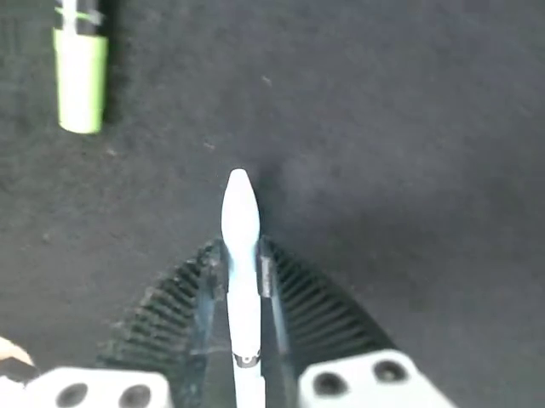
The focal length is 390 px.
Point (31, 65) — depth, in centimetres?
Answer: 11.0 cm from the camera.
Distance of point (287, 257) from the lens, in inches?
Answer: About 4.7 in.
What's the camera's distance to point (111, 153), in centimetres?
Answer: About 12.1 cm from the camera.
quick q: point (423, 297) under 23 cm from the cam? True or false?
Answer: true
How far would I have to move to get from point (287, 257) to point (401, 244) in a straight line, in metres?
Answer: ~0.040 m
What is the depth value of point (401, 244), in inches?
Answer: It's 5.1 in away.
